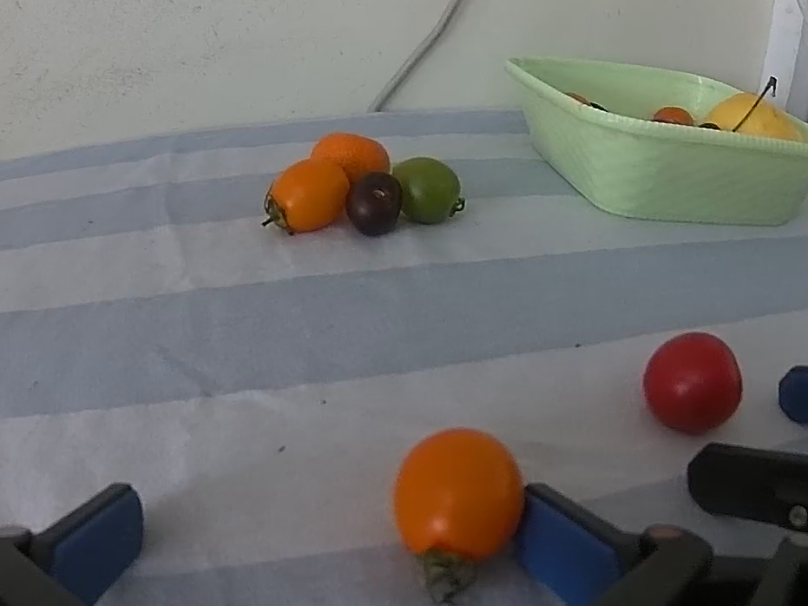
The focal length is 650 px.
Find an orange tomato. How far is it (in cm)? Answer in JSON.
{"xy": [308, 196], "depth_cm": 26.4}
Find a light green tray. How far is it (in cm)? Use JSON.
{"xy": [635, 165], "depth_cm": 26.7}
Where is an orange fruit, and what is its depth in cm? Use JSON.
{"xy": [356, 154], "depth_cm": 28.3}
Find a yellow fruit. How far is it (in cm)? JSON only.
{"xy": [765, 122], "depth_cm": 26.5}
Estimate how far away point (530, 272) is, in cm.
24.9
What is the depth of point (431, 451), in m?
0.14
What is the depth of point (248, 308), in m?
0.23
